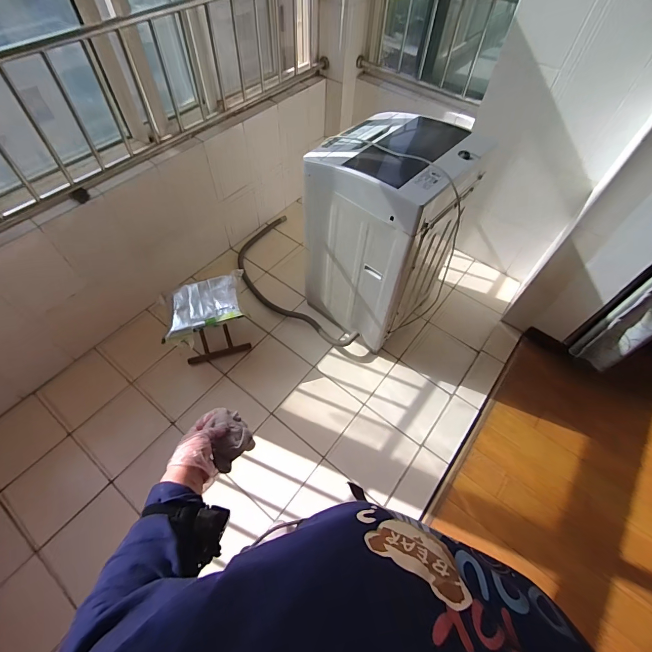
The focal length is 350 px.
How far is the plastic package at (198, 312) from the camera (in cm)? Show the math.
Edge pixels: (163, 337), (242, 315)
Physical size ≈ 37.3 cm
Size in the image = sqrt((242 - 163)^2 + (337 - 315)^2) = 82 px
Depth = focal length * physical size / size in the image = 350 * 37.3 / 82 = 159.2 cm
